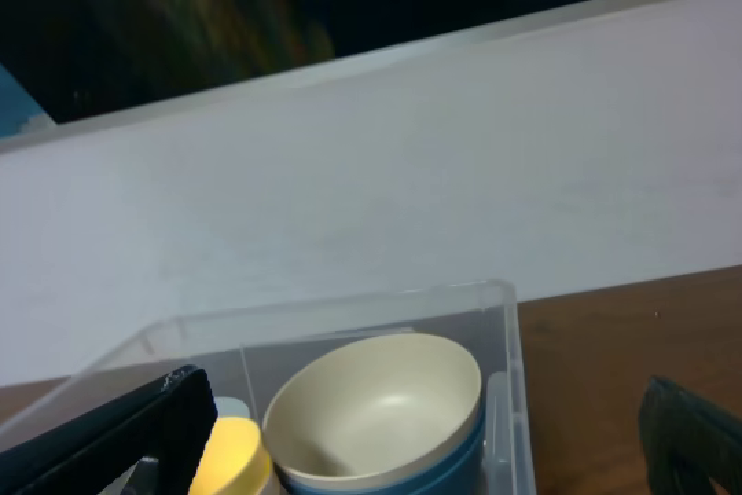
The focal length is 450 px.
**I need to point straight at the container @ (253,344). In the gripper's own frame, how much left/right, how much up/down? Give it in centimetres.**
To center the container @ (253,344) on the tool axis, the gripper moves 17.6 centimetres to the left and 21.6 centimetres down.

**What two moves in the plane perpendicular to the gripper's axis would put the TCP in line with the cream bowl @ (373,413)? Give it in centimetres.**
It's 4.3 centimetres to the left and 23.3 centimetres down.

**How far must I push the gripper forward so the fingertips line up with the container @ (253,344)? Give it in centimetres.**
30.8 centimetres ahead.

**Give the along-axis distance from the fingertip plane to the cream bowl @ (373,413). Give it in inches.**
Still 9.1 inches.

